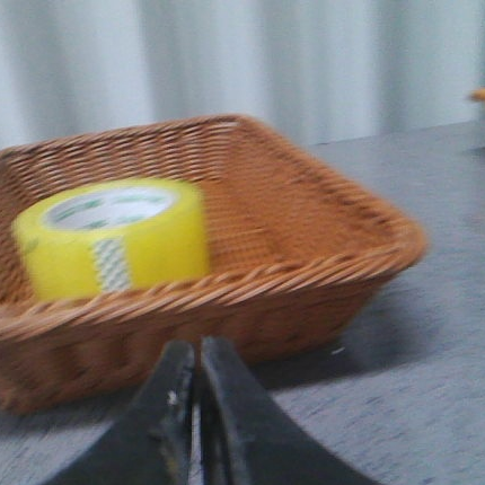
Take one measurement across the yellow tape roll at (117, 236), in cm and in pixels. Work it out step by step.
Real size ≈ 10.4 cm
Edge pixels: (21, 252), (203, 221)
Size in the image = √((203 − 21)² + (252 − 221)²) = 185 px
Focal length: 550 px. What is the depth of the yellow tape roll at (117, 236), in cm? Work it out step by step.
Distance = focal length × real size ÷ size in the image = 550 × 10.4 ÷ 185 = 30.9 cm
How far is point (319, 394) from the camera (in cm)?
25.4
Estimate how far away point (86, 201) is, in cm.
36.7
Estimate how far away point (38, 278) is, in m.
0.309
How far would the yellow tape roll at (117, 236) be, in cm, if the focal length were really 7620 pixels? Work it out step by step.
Distance = focal length × real size ÷ size in the image = 7620 × 10.4 ÷ 185 = 428.4 cm
